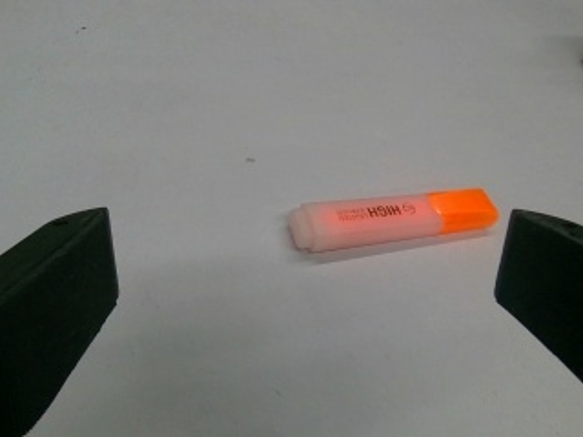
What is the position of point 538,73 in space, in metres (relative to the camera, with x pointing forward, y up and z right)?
(0.363, 0.132, 0.224)

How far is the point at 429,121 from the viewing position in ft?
0.937

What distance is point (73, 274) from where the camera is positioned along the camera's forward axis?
0.236 feet

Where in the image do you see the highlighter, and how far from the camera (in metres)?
(396, 219), 0.205 metres

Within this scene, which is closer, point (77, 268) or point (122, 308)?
point (77, 268)

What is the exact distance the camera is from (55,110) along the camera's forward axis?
0.217m

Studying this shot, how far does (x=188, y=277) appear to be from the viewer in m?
0.176

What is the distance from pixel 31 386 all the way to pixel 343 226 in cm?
15.1

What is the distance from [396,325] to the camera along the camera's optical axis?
18.5 cm

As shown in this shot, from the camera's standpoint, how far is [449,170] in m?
0.258

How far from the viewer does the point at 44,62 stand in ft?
0.777

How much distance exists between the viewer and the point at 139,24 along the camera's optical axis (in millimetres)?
281

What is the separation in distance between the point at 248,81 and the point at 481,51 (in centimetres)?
23.4

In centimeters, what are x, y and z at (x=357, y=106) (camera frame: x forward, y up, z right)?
(27.9, 7.8, 4.6)

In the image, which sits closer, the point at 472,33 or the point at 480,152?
the point at 480,152

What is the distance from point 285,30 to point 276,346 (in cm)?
25.6

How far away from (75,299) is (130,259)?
0.353 ft

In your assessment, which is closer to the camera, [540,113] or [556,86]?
[540,113]
